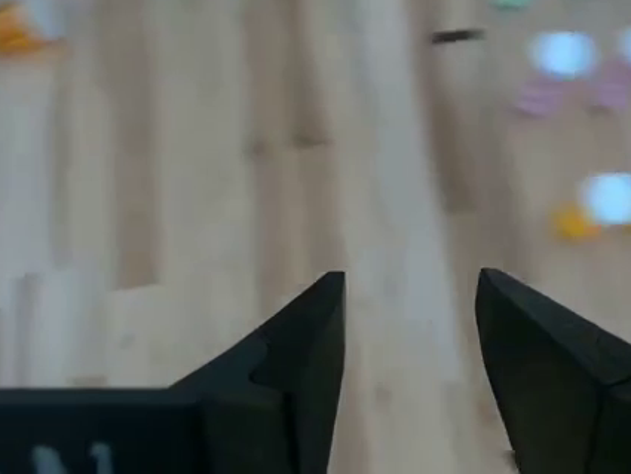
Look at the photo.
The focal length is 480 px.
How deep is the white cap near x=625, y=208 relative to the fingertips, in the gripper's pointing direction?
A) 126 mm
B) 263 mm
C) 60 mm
B

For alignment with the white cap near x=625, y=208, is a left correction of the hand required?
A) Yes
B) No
B

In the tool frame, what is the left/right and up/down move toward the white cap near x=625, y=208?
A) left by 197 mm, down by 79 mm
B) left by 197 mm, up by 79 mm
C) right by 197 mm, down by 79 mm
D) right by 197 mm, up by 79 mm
C

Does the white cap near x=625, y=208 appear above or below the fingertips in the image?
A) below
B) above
B

